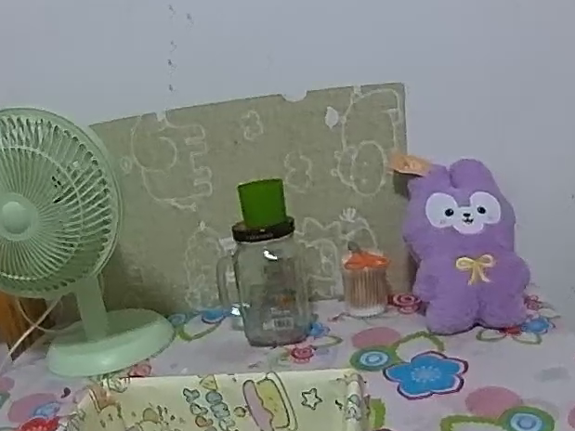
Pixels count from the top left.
<question>how far between the green fan at x=31, y=195 and the purple plush toy at x=459, y=220</question>
<answer>Approximately 47.4 cm.</answer>
<question>Could you tell me the width of the purple plush toy at x=459, y=220?</question>
<answer>Approximately 12.1 cm.</answer>
<question>Which is the more faraway one, the green fan at x=31, y=195 or the purple plush toy at x=459, y=220?</question>
<answer>The purple plush toy.</answer>
